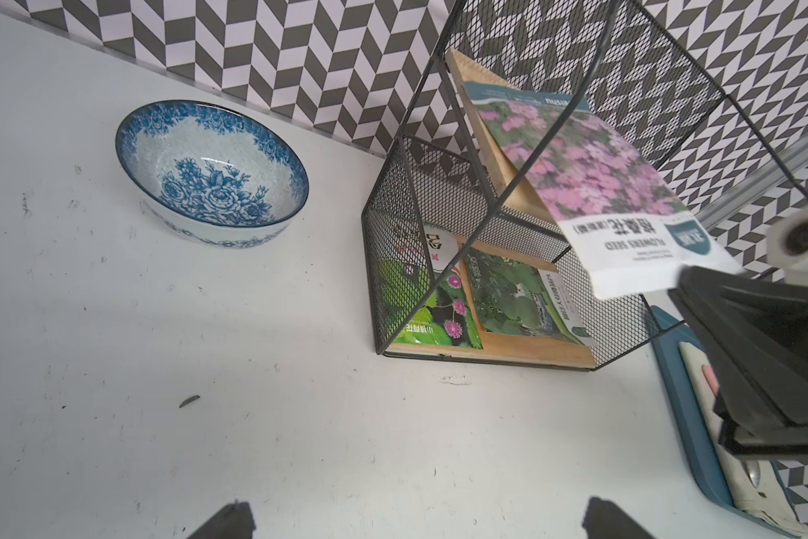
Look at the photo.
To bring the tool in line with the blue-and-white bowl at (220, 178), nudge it left.
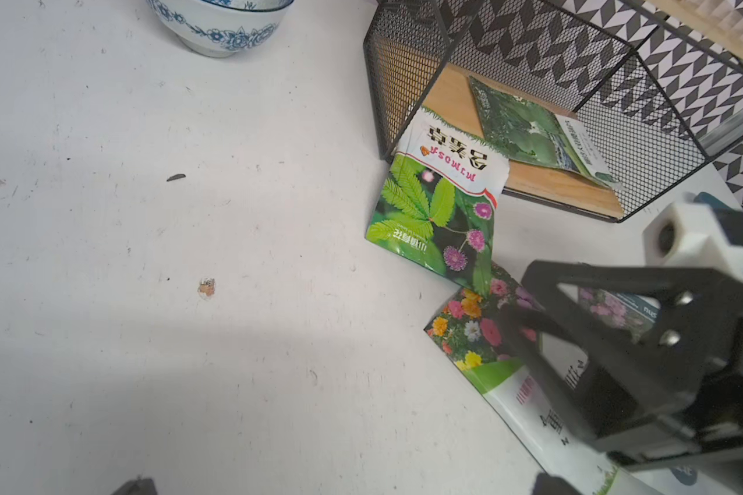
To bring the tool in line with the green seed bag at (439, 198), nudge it right.
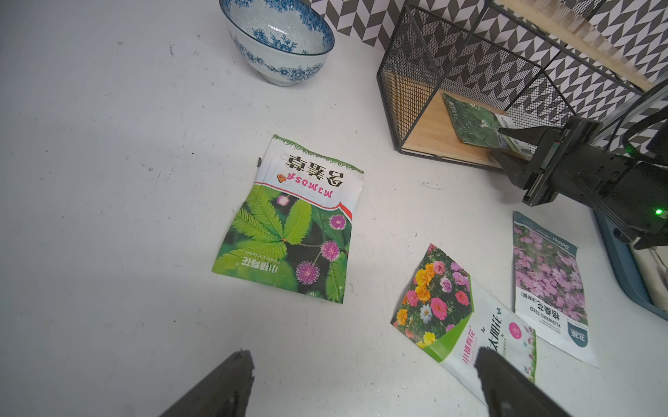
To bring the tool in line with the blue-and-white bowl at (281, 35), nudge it left.
